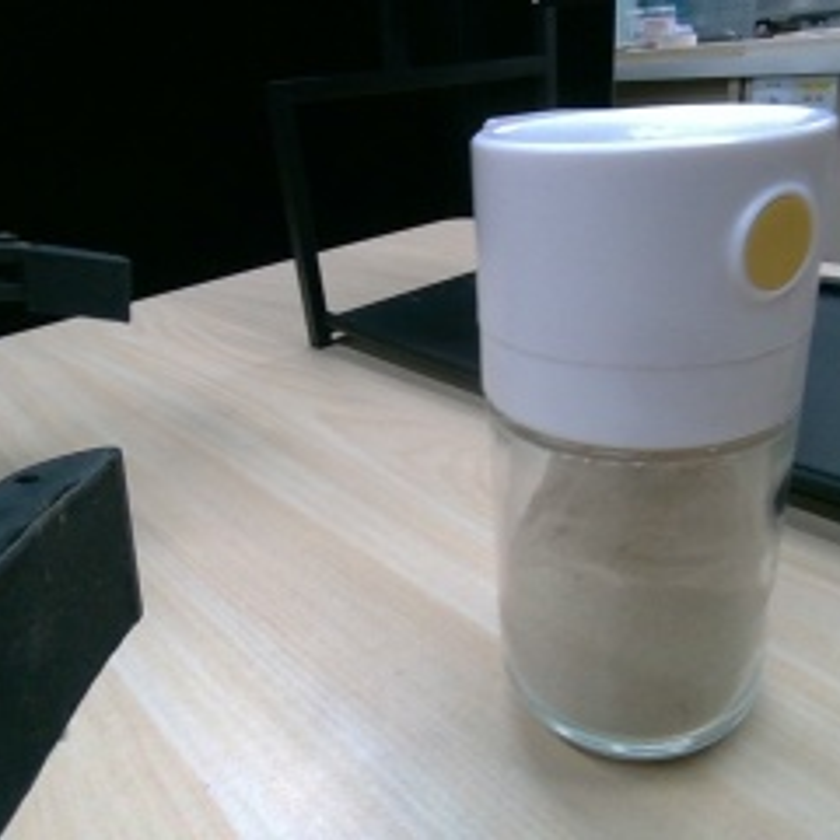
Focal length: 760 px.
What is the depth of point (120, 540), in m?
0.089
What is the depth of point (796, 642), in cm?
18.9
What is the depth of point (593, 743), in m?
0.161
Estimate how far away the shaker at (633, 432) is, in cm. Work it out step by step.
True size ≈ 5.4 cm
Opposite edges: (495, 432), (796, 432)
Size in pixels = 796 - 495 = 301 px
Depth = focal length × true size / size in pixels = 760 × 5.4 / 301 = 13.6 cm
